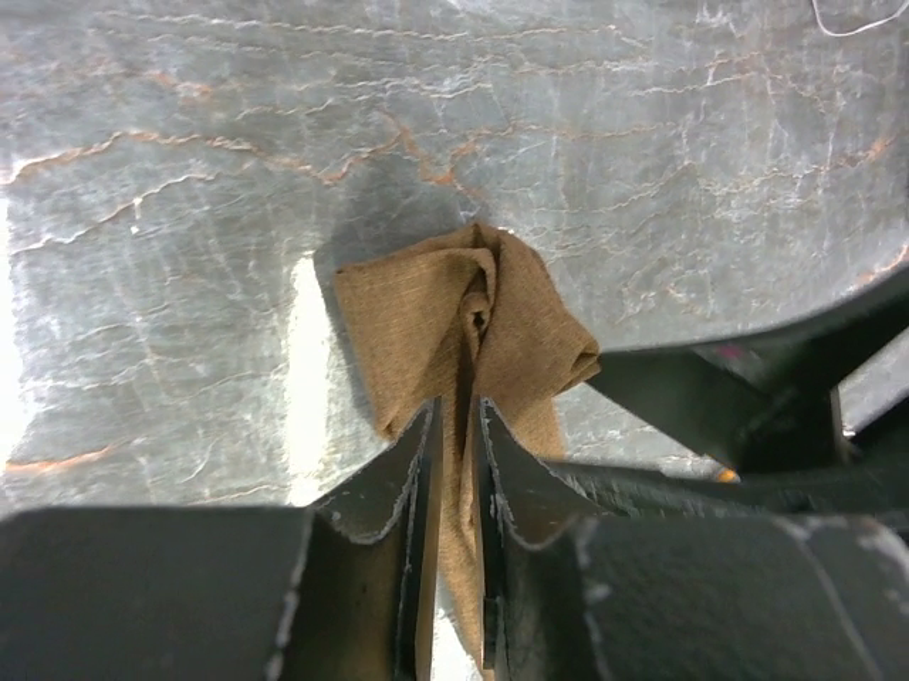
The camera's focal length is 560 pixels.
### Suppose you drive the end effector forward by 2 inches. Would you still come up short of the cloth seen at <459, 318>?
Yes.

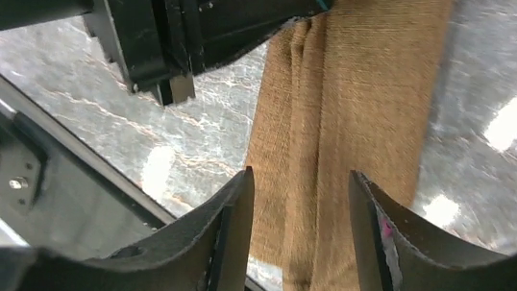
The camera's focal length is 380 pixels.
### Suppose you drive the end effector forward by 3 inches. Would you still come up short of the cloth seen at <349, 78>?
No.

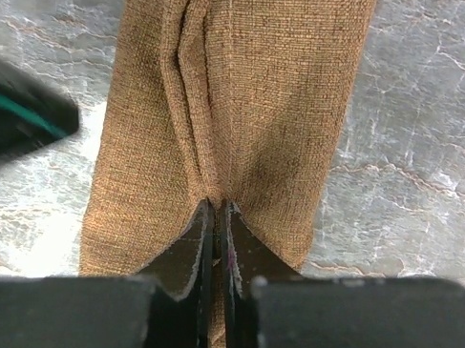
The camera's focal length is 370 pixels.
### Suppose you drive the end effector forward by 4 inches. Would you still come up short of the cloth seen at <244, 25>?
No.

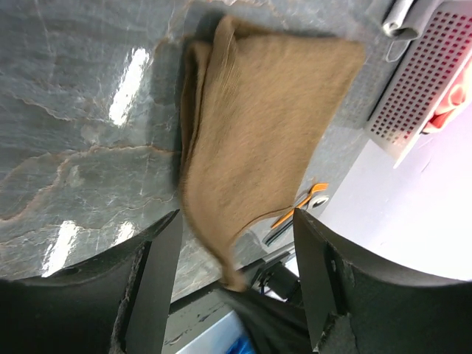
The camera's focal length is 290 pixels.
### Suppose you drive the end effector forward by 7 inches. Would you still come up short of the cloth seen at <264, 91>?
No.

